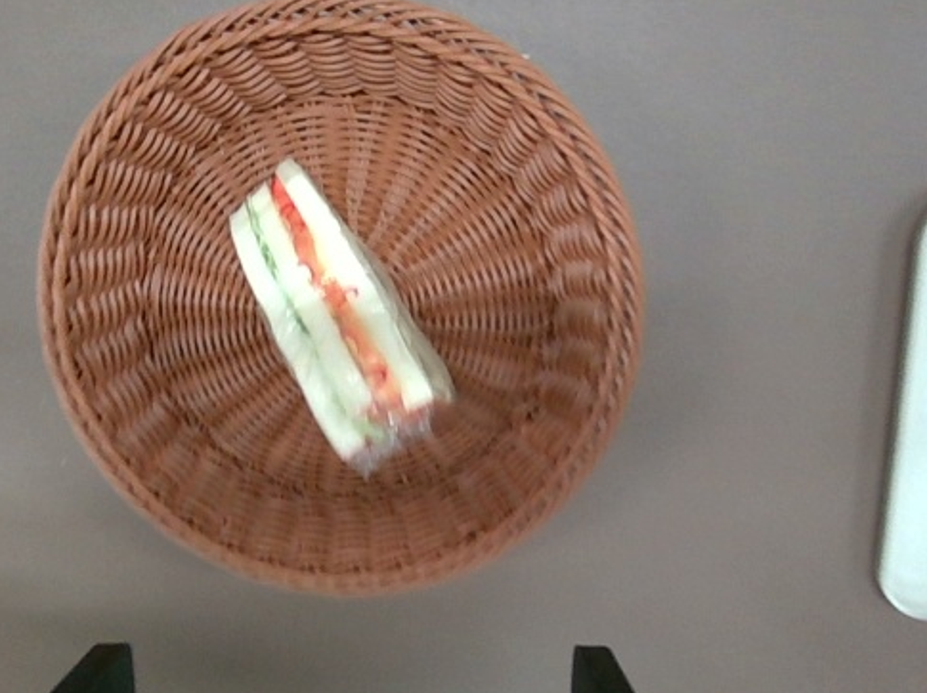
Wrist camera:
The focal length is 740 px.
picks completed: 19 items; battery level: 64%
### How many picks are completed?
19 items have been picked.

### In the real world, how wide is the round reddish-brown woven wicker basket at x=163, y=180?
0.286 m.

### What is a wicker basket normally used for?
It is normally used for holding or carrying things such as food.

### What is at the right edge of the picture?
It is a pale, whitish object with a rounded corner, only partly in view.

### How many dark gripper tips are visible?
Two dark gripper tips are visible.

